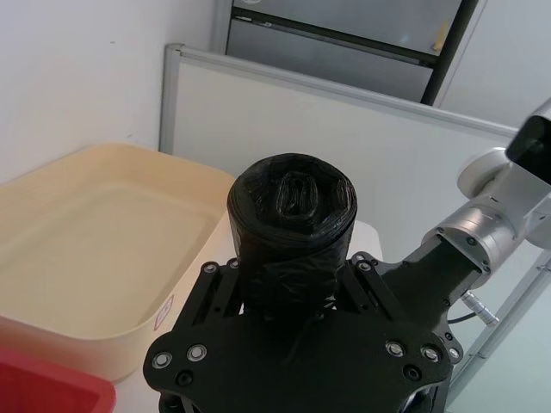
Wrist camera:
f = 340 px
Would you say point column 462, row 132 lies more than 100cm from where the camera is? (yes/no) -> no
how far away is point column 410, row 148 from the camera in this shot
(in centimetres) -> About 67.4cm.
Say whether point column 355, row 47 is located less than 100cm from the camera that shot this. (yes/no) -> yes
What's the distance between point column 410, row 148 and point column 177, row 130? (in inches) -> Around 19.5in.
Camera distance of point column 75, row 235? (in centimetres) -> Somewhere near 49.0cm.
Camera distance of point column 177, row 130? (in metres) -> Maybe 0.752m.
